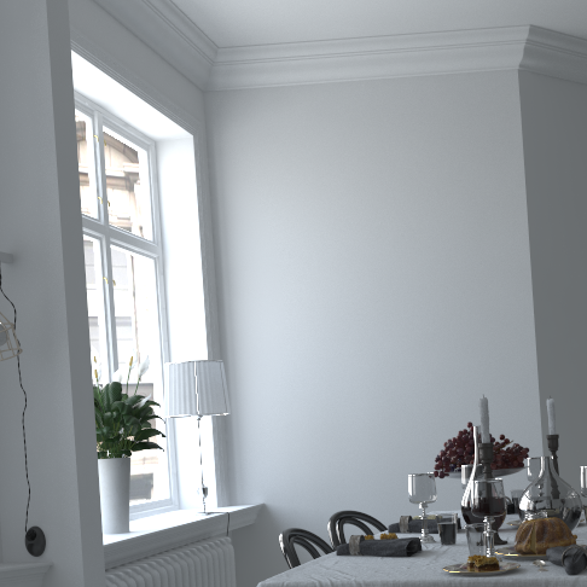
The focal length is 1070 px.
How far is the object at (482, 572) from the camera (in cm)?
257.5
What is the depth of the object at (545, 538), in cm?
281.2
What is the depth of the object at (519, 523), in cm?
358.5
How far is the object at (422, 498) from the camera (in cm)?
332.1
